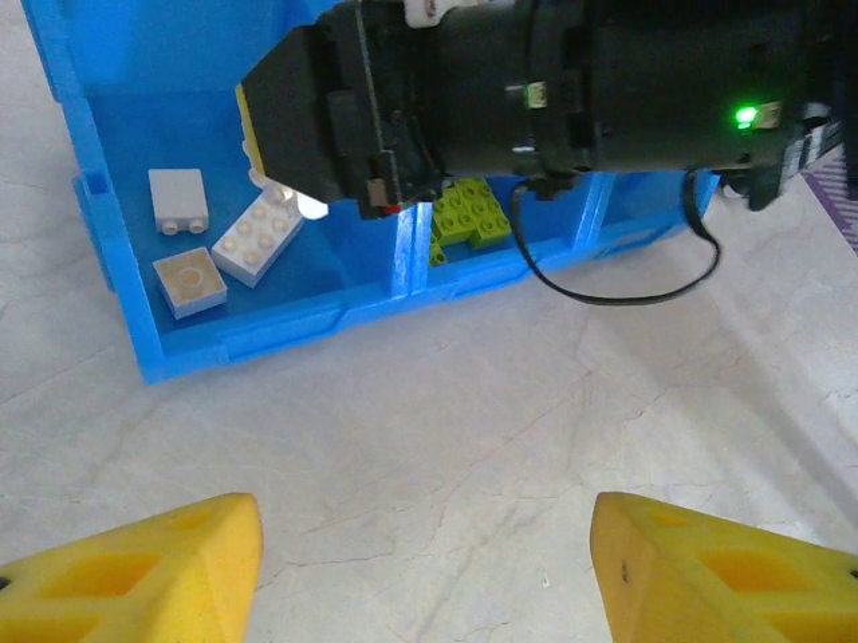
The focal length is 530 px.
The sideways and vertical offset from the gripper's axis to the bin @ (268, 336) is 8.6 cm to the left and 6.5 cm down.
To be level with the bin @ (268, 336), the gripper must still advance 19.6 cm.
